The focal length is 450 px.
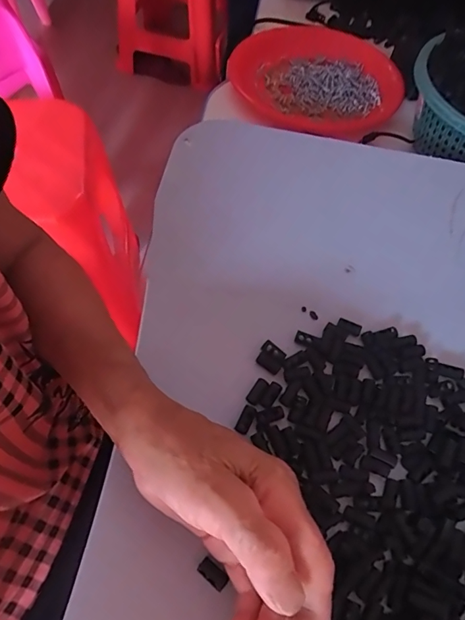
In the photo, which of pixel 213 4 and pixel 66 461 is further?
pixel 213 4

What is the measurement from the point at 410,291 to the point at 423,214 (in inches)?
3.41

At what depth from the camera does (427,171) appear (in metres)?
0.434

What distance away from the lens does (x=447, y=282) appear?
0.451m

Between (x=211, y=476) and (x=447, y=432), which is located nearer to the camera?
(x=211, y=476)

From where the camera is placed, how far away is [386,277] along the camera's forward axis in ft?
1.630

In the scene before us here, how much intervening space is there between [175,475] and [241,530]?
3.8 centimetres

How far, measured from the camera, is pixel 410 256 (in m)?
0.467

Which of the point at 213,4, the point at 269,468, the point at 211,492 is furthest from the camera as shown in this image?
the point at 213,4

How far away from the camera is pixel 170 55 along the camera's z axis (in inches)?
72.66

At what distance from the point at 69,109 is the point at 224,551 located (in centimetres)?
83.1

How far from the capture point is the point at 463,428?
29.6 centimetres

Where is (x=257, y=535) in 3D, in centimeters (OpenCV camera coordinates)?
(1.1, 10.0, 19.7)

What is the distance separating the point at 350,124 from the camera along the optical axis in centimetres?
58.4

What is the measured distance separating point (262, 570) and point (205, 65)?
6.239ft

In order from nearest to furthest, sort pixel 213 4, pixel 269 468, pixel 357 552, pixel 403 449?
1. pixel 269 468
2. pixel 357 552
3. pixel 403 449
4. pixel 213 4

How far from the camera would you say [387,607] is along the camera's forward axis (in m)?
0.253

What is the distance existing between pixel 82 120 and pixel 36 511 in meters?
0.716

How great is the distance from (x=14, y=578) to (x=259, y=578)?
24.6 centimetres

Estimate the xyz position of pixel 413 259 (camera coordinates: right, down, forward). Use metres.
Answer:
(0.188, -0.053, 0.466)

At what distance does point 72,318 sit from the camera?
305 millimetres

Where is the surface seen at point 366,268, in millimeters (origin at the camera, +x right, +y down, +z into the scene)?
(150, -46, 501)

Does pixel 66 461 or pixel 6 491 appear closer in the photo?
pixel 6 491
